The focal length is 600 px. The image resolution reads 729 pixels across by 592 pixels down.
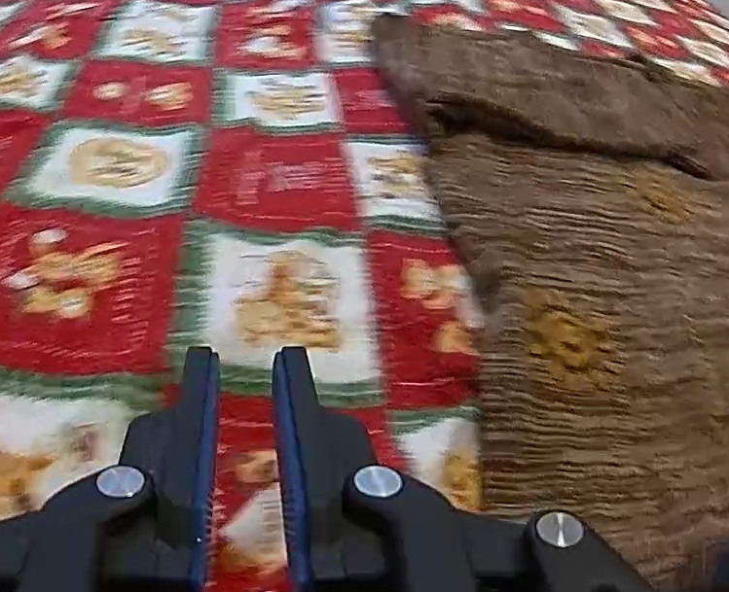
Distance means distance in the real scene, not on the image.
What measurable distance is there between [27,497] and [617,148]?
39.6 cm

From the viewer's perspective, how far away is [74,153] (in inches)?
11.47

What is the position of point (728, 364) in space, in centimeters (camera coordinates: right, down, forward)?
(20.0, 4.3, 28.2)

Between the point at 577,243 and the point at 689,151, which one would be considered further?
the point at 689,151

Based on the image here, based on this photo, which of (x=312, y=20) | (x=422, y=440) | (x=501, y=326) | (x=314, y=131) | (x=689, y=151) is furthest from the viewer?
(x=312, y=20)

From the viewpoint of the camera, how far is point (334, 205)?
307mm

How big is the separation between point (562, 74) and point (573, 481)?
350mm

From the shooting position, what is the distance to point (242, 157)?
1.062 ft

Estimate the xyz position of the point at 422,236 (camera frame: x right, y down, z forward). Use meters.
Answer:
(0.030, -0.029, 0.300)

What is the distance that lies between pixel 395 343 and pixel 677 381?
14.7cm

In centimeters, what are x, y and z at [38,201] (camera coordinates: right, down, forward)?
(-15.7, -4.3, 25.7)

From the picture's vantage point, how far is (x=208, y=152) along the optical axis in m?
0.319

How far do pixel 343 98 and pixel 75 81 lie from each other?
18.7 cm

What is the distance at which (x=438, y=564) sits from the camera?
0.070m

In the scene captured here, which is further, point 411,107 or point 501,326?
point 411,107

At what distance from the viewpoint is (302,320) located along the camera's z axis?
24.8 centimetres

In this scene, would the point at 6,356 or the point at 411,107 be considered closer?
the point at 6,356

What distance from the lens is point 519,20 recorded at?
573mm

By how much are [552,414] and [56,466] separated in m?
0.191

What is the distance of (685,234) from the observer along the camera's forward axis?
34.1cm

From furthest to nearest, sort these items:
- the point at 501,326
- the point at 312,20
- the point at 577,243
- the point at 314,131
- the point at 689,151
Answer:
the point at 312,20, the point at 689,151, the point at 314,131, the point at 577,243, the point at 501,326

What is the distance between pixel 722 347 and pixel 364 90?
291 mm

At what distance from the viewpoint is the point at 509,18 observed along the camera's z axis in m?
0.569
